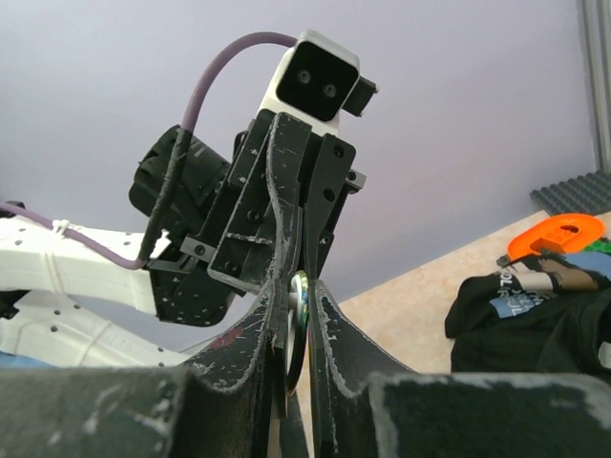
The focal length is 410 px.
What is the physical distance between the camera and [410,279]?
709 millimetres

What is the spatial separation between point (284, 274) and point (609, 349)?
0.409 m

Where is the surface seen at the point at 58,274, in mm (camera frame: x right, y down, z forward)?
(-215, 39, 358)

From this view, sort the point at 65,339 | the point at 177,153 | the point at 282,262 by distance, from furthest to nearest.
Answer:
the point at 65,339 → the point at 177,153 → the point at 282,262

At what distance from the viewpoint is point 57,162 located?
63.3 centimetres

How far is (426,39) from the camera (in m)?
0.658

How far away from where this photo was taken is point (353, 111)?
0.271 metres

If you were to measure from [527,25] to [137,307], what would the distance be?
727 millimetres

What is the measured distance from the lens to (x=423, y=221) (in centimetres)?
77.2

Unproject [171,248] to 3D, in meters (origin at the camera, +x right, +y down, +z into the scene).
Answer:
(-0.107, 0.016, 0.331)

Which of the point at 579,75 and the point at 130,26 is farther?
the point at 579,75

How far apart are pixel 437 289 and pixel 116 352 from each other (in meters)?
0.470

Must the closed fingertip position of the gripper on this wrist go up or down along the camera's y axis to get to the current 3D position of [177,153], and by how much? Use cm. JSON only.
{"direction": "up", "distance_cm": 7.0}

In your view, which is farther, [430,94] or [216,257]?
[430,94]

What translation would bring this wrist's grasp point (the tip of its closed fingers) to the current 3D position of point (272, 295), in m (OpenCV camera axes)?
(-0.007, -0.002, -0.025)

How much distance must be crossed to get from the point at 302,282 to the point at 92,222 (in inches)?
25.03

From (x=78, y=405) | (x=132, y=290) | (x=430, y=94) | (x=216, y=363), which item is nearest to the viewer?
(x=78, y=405)

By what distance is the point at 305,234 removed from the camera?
18.2 centimetres

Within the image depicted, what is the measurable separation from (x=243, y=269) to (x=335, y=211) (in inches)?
2.96

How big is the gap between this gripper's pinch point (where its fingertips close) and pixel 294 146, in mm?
96

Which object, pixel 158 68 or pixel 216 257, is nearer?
pixel 216 257

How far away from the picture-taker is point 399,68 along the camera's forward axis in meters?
0.667

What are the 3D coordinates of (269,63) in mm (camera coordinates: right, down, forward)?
(-55, -254, 633)

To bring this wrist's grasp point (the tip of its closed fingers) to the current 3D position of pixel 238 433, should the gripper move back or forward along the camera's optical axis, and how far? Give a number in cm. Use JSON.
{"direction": "back", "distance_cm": 9.7}

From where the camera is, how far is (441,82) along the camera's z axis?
27.00 inches

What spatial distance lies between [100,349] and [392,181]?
0.524 metres

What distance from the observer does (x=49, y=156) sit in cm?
62.8
